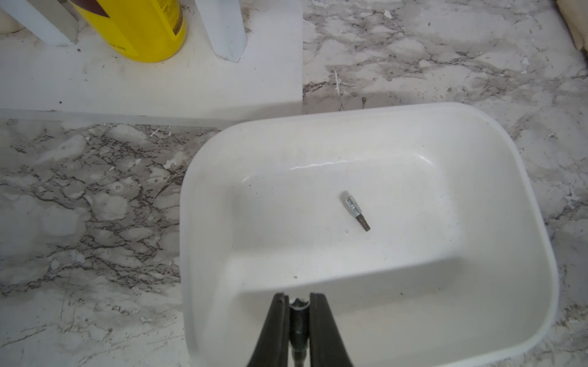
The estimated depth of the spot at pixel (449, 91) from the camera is 23.9 cm.
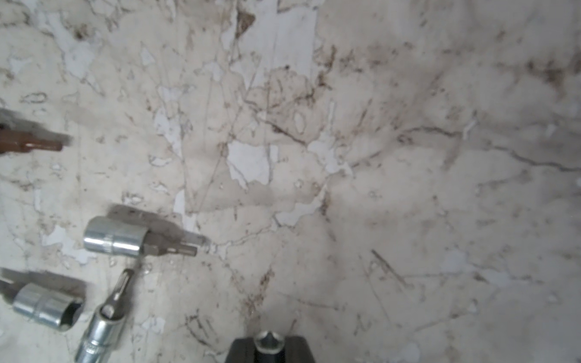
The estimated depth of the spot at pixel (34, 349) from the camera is 9.5 cm.
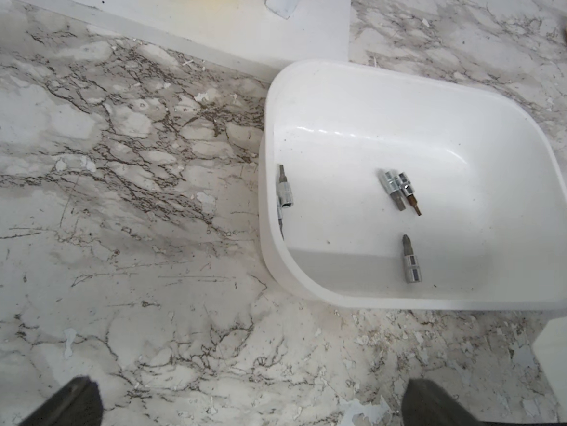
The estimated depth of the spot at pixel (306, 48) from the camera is 30.5 cm.
